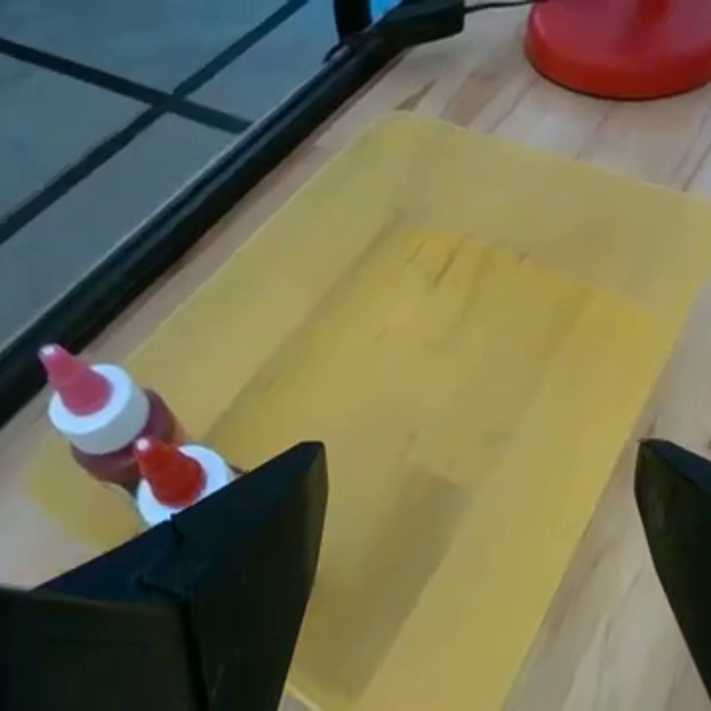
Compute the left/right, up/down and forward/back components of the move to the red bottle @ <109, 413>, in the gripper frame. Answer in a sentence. The TCP reaches the red bottle @ <109, 413> after a tool-frame translation of 11.1 centimetres to the left, 2.8 centimetres down and 8.6 centimetres forward.
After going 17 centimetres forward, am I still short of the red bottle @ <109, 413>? No.
